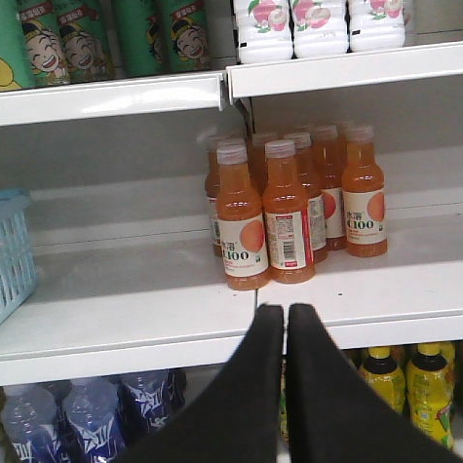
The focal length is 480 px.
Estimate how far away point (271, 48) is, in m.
0.55
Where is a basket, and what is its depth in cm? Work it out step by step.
Location: (6, 278)
Edge pixels: (5, 190), (5, 318)
Apparent size = 318 - 190 = 128 px
Physical size ~ 19.1 cm
Distance from the camera = focal length * physical size / apparent size = 480 * 19.1 / 128 = 71.6 cm
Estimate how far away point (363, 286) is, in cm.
65.1
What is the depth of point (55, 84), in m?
0.58
